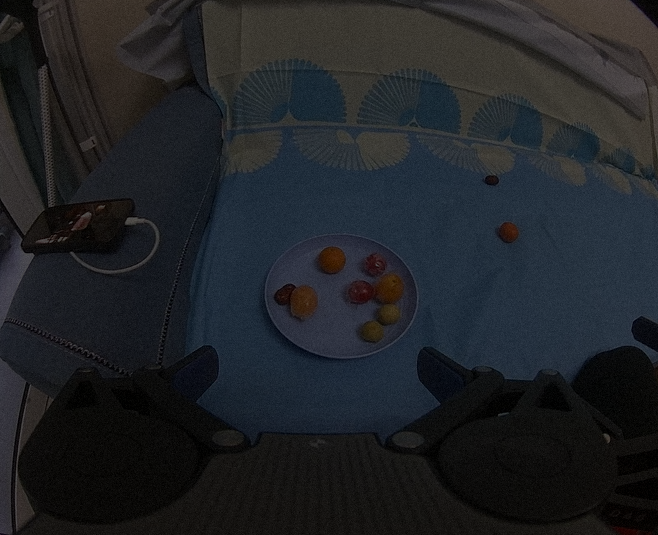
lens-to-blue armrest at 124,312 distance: 0.263 meters
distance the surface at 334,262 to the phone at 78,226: 0.337 meters
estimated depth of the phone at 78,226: 0.265 meters
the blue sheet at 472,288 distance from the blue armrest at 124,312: 0.451 meters
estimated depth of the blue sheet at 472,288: 0.413 meters
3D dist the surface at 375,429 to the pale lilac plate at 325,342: 0.122 meters
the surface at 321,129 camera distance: 0.667 meters
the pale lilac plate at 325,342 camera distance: 0.367 meters
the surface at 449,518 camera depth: 0.036 meters
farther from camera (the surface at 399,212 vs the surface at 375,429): The surface at 399,212
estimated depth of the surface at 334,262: 0.423 meters
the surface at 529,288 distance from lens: 0.403 meters
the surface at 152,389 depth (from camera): 0.077 meters
